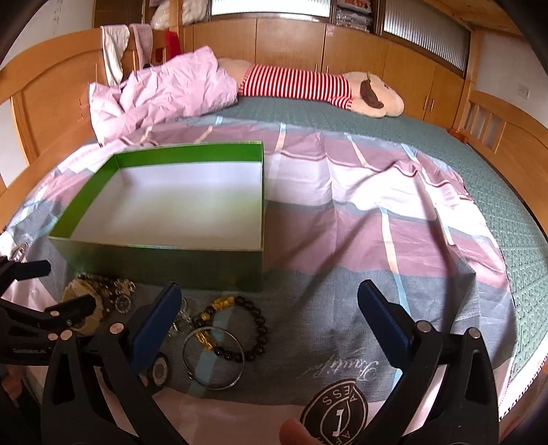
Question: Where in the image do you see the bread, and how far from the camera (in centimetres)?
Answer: I can't spot any bread.

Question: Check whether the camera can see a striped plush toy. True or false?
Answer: true

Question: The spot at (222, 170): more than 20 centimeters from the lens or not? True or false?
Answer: true

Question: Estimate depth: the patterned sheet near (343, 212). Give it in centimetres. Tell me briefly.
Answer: In camera coordinates, the patterned sheet near (343, 212) has a depth of 28.1 centimeters.

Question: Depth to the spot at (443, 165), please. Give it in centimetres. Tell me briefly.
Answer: The estimated depth of the spot at (443, 165) from the camera is 44.4 centimeters.

